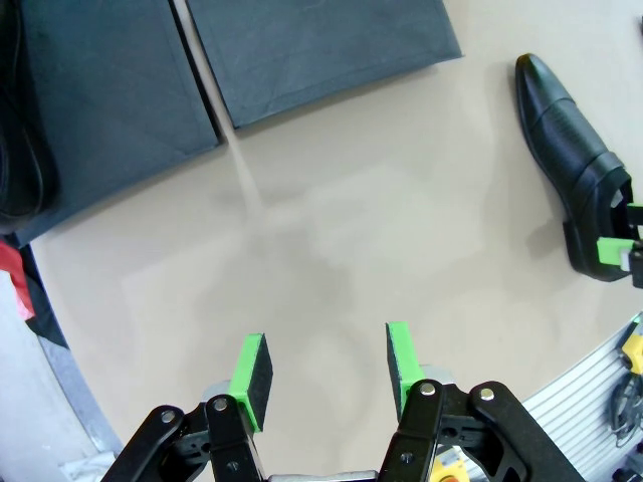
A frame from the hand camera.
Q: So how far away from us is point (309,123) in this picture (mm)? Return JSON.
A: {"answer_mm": 339}
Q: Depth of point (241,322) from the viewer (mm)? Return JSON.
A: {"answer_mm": 345}
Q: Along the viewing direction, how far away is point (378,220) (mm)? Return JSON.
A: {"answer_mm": 352}
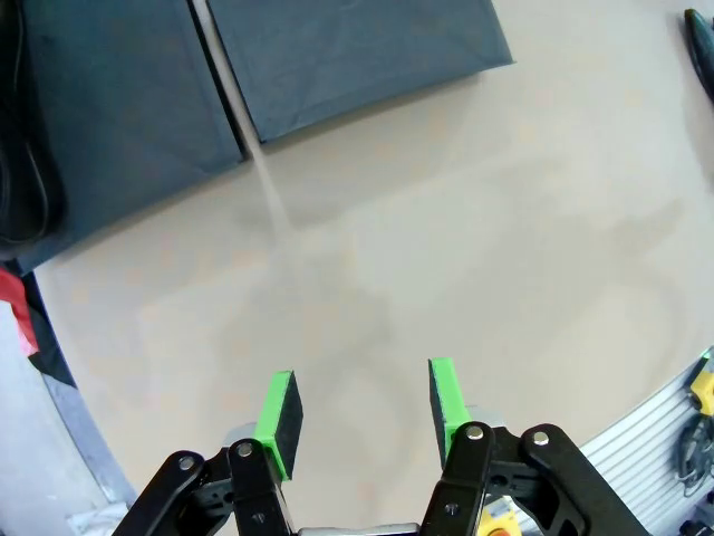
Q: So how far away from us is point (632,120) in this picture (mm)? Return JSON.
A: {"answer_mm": 368}
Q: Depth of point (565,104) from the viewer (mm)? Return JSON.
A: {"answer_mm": 358}
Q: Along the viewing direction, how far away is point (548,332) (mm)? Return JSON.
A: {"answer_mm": 371}
